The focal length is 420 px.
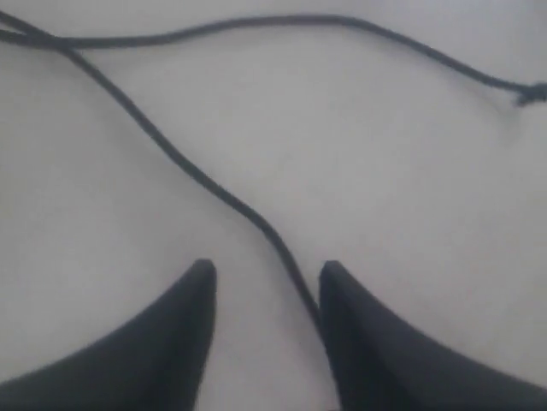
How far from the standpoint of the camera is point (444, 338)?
10.92 inches

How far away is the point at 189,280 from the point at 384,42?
30.2 cm

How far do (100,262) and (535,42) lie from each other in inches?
15.52

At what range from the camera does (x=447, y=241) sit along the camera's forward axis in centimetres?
30.0

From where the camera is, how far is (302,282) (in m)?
0.269

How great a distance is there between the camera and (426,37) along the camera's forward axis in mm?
355

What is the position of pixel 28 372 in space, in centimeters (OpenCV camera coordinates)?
(-13.2, 10.1, 23.1)

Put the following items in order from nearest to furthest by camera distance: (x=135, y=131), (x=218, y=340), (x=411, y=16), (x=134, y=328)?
(x=134, y=328)
(x=218, y=340)
(x=135, y=131)
(x=411, y=16)

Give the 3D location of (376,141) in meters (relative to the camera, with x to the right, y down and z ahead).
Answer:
(0.077, -0.033, 0.311)

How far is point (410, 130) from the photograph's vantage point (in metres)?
0.320

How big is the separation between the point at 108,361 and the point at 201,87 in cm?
25.6

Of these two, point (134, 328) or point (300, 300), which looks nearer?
point (134, 328)

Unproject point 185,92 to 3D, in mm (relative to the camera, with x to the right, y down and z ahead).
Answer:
(-61, -67, 298)

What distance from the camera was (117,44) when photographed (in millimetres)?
297

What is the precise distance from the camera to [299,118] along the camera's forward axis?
307 mm

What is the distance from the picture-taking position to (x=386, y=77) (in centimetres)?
33.2

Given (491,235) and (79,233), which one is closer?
(79,233)

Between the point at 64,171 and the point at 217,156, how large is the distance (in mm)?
96

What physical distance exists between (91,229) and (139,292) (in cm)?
4.9

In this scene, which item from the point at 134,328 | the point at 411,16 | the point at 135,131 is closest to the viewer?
the point at 134,328

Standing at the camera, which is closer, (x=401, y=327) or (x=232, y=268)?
(x=401, y=327)

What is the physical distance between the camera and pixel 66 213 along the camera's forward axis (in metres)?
0.260

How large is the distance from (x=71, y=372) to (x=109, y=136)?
9.37 inches
